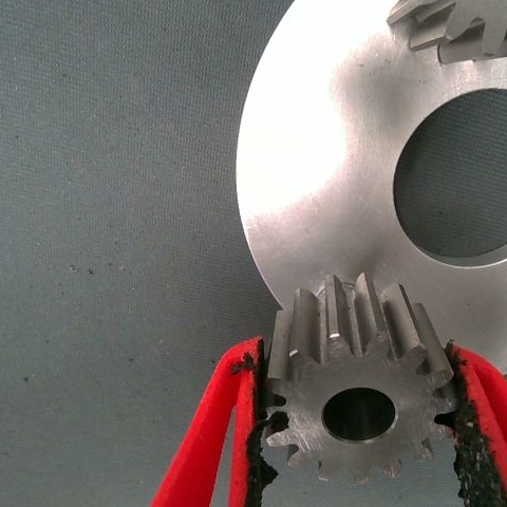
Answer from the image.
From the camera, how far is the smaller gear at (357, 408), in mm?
89 millimetres
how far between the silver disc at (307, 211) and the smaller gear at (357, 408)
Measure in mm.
55 millimetres
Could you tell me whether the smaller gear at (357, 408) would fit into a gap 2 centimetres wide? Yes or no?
no
